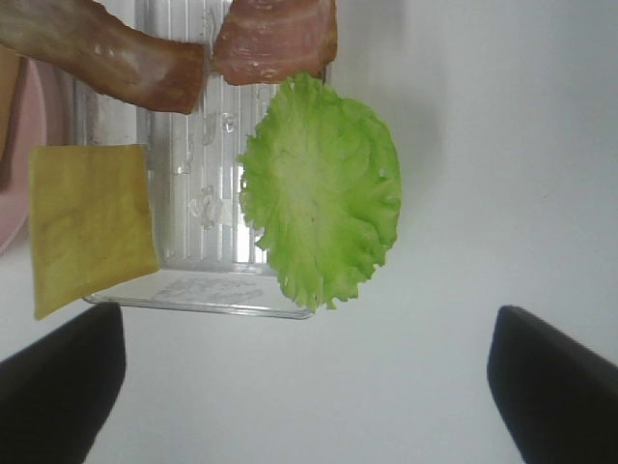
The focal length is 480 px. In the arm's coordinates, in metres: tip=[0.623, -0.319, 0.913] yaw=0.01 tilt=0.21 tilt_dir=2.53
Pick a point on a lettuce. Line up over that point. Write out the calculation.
Lettuce: at (323, 188)
Where the gripper would land: (342, 227)
Error right in the picture ≈ -0.011 m
Error up in the picture ≈ 0.016 m
Picture right, in the arm's axes = (cos(yaw), sin(yaw)) = (cos(0.01), sin(0.01)) = (1.000, 0.010)
Picture up, in the arm's axes = (-sin(yaw), cos(yaw)) = (-0.010, 1.000)
Move = error right × picture right + error up × picture up = -0.011 × (1.000, 0.010) + 0.016 × (-0.010, 1.000) = (-0.011, 0.016) m
Target = tip + move = (0.623, -0.319) + (-0.011, 0.016) = (0.612, -0.303) m
Distance to move = √((-0.011)² + 0.016²) = 0.019 m
Lined up already (within 0.02 m)? 0.019 < 0.02, so yes
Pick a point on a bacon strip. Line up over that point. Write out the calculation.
Bacon strip: at (107, 53)
Where the gripper would land: (342, 227)
Error right in the picture ≈ -0.133 m
Error up in the picture ≈ 0.078 m
Picture right, in the arm's axes = (cos(yaw), sin(yaw)) = (cos(0.01), sin(0.01)) = (1.000, 0.010)
Picture up, in the arm's axes = (-sin(yaw), cos(yaw)) = (-0.010, 1.000)
Move = error right × picture right + error up × picture up = -0.133 × (1.000, 0.010) + 0.078 × (-0.010, 1.000) = (-0.134, 0.077) m
Target = tip + move = (0.623, -0.319) + (-0.134, 0.077) = (0.489, -0.242) m
Distance to move = √((-0.134)² + 0.077²) = 0.155 m
Lined up already (within 0.02 m)? 0.155 ≥ 0.02, so no
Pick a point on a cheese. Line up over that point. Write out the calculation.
Cheese: at (88, 222)
Where the gripper would land: (342, 227)
Error right in the picture ≈ -0.134 m
Error up in the picture ≈ -0.008 m
Picture right, in the arm's axes = (cos(yaw), sin(yaw)) = (cos(0.01), sin(0.01)) = (1.000, 0.010)
Picture up, in the arm's axes = (-sin(yaw), cos(yaw)) = (-0.010, 1.000)
Move = error right × picture right + error up × picture up = -0.134 × (1.000, 0.010) + (-0.008) × (-0.010, 1.000) = (-0.134, -0.009) m
Target = tip + move = (0.623, -0.319) + (-0.134, -0.009) = (0.489, -0.328) m
Distance to move = √((-0.134)² + (-0.009)²) = 0.134 m
Lined up already (within 0.02 m)? 0.134 ≥ 0.02, so no
